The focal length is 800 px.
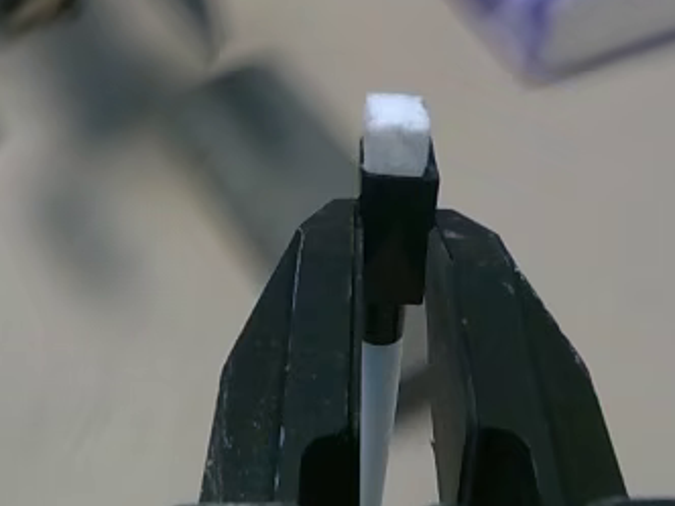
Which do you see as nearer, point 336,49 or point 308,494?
point 308,494

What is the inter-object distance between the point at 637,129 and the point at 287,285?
0.930 feet

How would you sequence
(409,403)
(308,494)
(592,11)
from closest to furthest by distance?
(308,494), (409,403), (592,11)

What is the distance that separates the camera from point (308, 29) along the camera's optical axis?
0.376m

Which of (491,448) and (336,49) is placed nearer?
(491,448)

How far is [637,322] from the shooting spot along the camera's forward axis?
0.943 ft

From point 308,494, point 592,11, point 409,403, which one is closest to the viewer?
point 308,494

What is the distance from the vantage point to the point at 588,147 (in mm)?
338

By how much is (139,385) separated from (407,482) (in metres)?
0.091

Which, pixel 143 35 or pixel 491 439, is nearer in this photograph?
pixel 491 439

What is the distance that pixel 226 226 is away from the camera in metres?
0.304

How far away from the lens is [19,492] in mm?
243

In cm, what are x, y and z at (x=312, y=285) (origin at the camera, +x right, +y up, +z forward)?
(-0.3, -0.4, 10.2)

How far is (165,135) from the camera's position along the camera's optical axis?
331mm

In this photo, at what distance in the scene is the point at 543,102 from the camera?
35.3 centimetres

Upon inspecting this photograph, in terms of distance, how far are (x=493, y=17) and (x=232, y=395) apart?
311 mm

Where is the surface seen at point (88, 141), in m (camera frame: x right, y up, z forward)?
(-0.103, 0.047, 0.327)

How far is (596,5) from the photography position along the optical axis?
1.095 ft

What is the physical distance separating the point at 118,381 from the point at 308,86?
0.157 metres

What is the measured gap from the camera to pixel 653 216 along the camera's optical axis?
1.038 feet

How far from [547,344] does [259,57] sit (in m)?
0.292

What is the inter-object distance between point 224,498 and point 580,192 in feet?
0.899

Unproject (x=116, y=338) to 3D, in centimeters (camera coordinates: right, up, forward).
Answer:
(-7.5, -2.9, 27.4)
